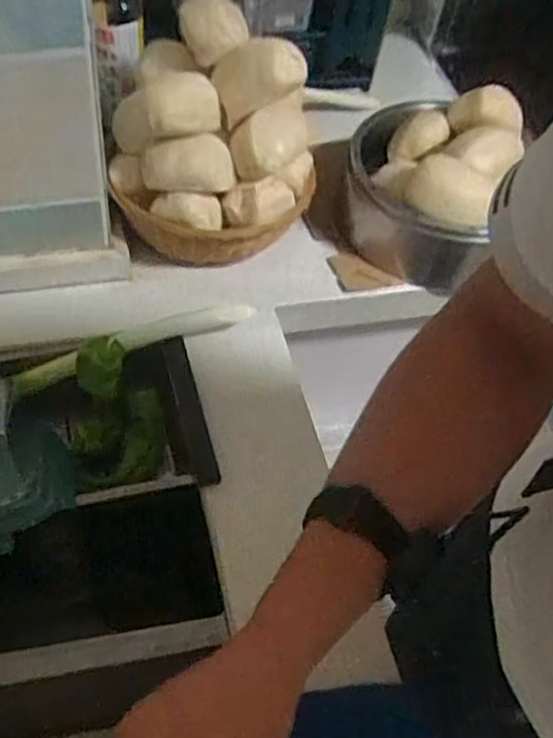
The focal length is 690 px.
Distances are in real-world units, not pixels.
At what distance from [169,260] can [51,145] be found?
192 mm

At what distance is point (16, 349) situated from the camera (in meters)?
0.716

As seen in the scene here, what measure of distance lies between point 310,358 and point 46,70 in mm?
464

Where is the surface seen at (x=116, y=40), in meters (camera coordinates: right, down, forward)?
(-0.196, -0.379, 0.842)

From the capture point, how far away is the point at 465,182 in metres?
0.818

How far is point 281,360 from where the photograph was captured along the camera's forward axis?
29.80 inches

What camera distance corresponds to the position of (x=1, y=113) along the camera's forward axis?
0.637m

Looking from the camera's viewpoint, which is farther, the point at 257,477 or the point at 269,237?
the point at 269,237

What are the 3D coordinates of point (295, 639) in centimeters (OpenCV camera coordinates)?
(0.9, 15.6, 38.6)

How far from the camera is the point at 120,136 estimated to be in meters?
0.765

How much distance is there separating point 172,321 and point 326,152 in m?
0.380

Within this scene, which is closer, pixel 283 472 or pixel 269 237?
pixel 283 472

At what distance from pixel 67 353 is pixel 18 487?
179 mm

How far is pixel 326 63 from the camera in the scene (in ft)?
3.378

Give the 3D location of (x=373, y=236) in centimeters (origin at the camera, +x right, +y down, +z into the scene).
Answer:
(10.7, -15.1, 86.8)

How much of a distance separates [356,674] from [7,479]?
0.337 metres

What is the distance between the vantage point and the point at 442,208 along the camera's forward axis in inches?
31.60

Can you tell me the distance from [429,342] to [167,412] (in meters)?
0.323

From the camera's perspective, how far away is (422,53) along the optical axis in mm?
1142

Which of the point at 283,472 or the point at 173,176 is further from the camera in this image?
the point at 173,176

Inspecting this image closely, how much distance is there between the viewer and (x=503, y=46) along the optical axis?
117.3cm
